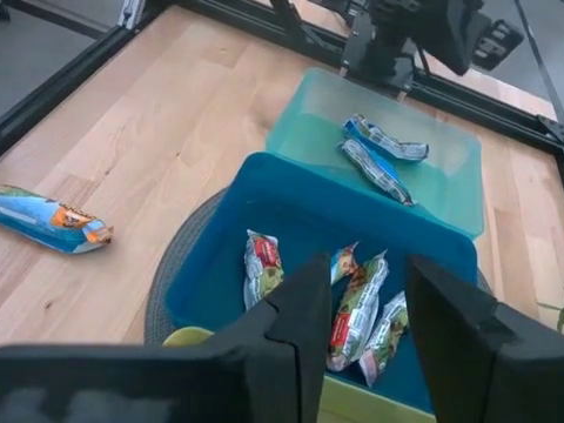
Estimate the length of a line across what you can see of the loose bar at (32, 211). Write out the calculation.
Real size ≈ 3.6 cm
Opposite edges: (23, 234), (39, 195)
Size in the image = √((39 - 23)² + (234 - 195)²) = 42 px
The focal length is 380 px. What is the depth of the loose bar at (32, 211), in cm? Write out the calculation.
Distance = focal length × real size / size in the image = 380 × 3.6 / 42 = 32.6 cm
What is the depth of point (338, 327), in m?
0.343
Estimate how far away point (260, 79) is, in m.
0.565
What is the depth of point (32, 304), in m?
0.304
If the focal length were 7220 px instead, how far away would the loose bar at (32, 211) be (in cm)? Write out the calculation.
Distance = focal length × real size / size in the image = 7220 × 3.6 / 42 = 618.9 cm
